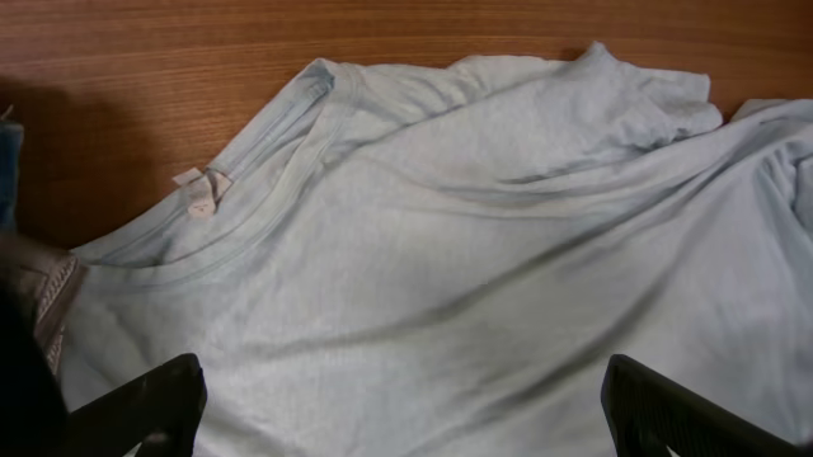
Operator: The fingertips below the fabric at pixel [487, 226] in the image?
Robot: yes
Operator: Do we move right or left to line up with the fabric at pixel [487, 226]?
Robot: right
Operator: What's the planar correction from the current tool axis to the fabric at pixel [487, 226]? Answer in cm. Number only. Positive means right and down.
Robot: (6.0, 6.2)
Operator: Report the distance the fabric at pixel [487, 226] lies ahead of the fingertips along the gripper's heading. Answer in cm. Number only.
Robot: 20.9
